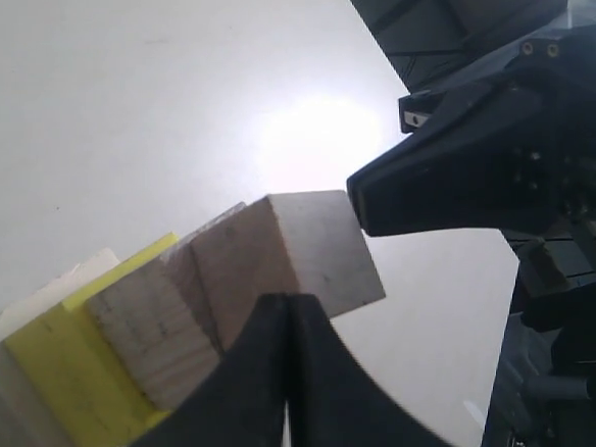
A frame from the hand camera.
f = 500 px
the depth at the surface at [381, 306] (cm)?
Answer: Approximately 56.1 cm.
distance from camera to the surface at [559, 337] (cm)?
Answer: I'd estimate 170.3 cm.
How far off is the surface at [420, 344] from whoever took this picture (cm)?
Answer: Its depth is about 58.6 cm.
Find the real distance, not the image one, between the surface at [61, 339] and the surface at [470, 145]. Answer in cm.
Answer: About 16.2 cm apart.
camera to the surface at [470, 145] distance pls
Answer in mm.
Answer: Close to 170 mm.
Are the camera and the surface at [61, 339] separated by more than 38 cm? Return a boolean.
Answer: false
